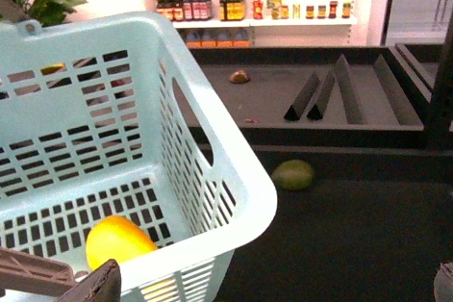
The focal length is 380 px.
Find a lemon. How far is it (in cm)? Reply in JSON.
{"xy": [114, 239], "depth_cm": 36.9}
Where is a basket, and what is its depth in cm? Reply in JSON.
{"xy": [63, 130], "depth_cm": 42.2}
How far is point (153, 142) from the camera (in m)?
0.476
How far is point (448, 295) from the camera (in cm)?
9.3
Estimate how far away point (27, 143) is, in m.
0.428
